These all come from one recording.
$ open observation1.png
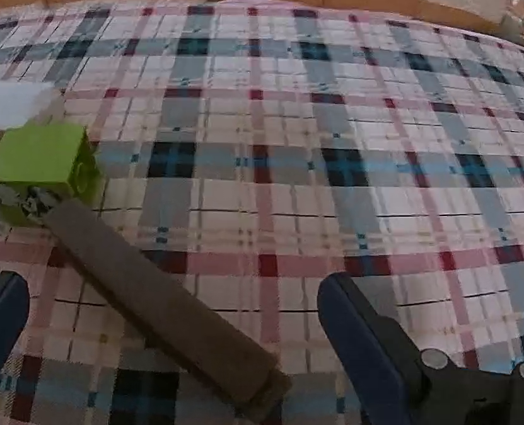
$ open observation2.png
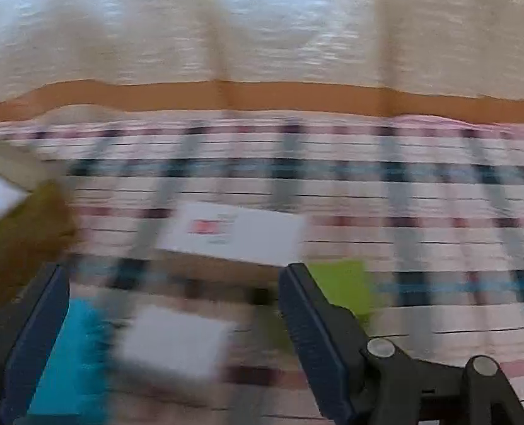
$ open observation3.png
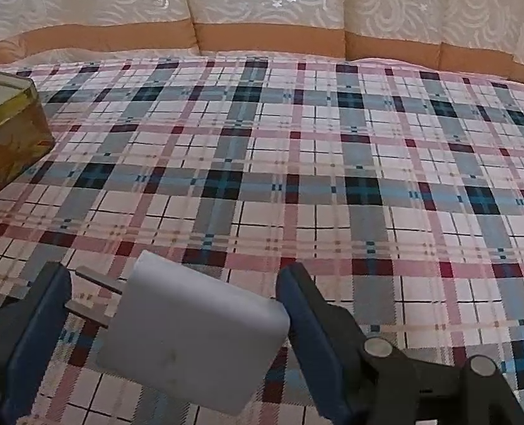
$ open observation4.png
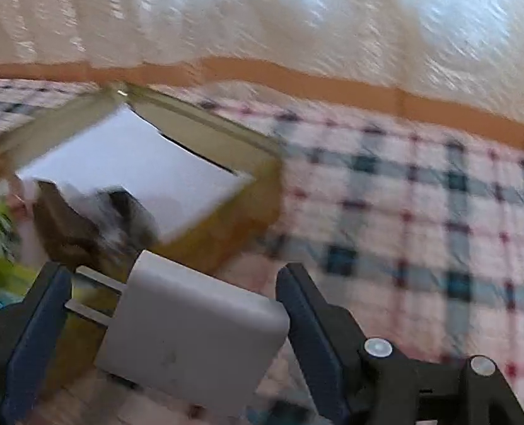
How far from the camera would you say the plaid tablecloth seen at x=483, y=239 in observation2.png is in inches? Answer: 9.0
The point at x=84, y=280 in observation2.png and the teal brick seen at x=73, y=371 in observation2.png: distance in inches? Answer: 3.3
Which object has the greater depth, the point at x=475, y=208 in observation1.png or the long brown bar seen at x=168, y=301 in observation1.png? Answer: point at x=475, y=208 in observation1.png
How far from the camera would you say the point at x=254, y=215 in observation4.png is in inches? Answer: 9.4
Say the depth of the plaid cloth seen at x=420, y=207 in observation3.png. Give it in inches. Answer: 8.4
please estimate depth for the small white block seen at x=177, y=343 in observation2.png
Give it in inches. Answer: 6.5
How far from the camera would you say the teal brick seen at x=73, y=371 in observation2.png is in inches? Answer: 5.6
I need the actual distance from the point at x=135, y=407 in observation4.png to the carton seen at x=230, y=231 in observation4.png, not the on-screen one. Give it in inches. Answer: 4.4
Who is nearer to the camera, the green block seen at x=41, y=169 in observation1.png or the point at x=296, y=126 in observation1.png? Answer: green block seen at x=41, y=169 in observation1.png
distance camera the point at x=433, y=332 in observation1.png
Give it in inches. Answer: 5.5
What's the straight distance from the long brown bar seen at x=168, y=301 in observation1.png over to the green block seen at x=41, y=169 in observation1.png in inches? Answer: 2.8
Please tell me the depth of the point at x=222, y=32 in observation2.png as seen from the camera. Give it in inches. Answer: 11.9
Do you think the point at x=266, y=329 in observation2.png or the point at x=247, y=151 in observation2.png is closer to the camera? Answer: point at x=266, y=329 in observation2.png
